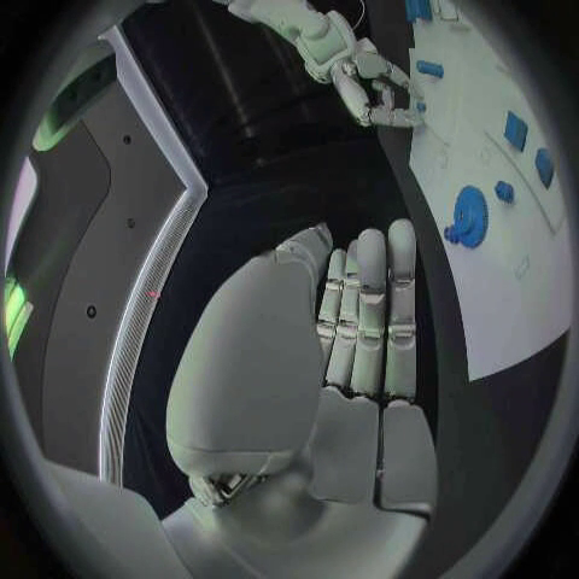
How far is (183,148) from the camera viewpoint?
1359 millimetres

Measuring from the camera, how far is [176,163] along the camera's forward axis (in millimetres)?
1312

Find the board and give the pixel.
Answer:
(507, 314)

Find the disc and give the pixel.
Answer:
(468,217)

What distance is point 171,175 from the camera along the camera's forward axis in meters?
1.300

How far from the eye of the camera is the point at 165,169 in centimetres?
123.5

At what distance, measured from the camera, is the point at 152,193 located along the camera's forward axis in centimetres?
115.1

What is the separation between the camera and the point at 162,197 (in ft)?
4.111

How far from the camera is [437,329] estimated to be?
23.4cm
